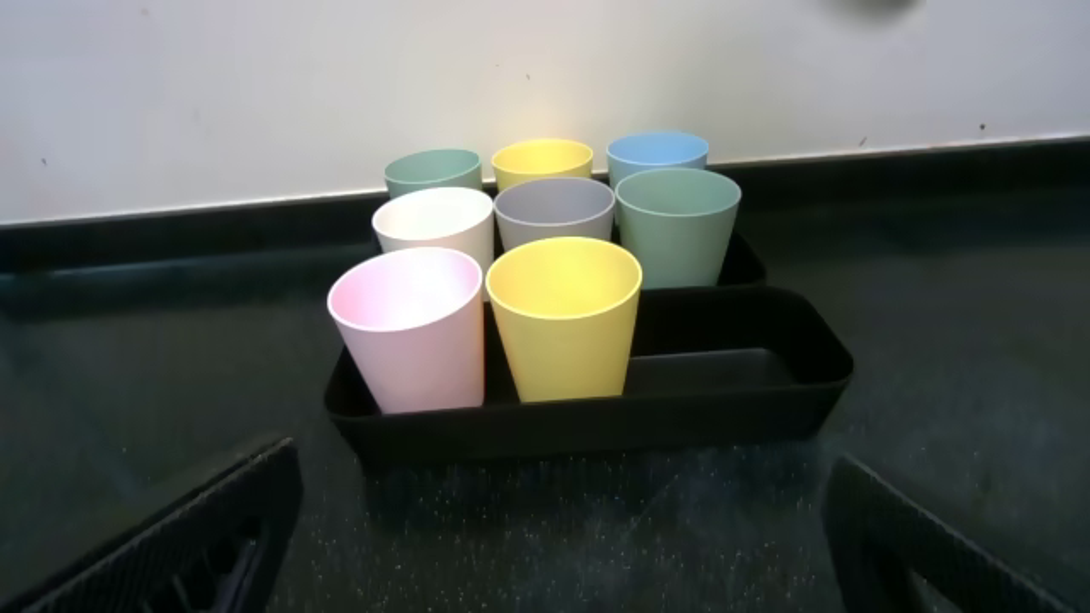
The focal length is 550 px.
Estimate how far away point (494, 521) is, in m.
0.26
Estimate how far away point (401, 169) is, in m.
0.44
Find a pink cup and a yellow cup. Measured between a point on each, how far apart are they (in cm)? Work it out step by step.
Pink cup: at (402, 338), depth ≈ 24.3 cm
Yellow cup: at (566, 280), depth ≈ 29.6 cm
Gap across the image ≈ 8.0 cm
Depth gap = 29.6 - 24.3 = 5.3 cm
Distance = sqrt(gap across the image^2 + depth gap^2) = sqrt(8.0^2 + 5.3^2) = 9.6 cm
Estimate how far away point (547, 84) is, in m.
0.44
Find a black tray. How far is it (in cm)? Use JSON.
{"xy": [740, 366], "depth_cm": 32.8}
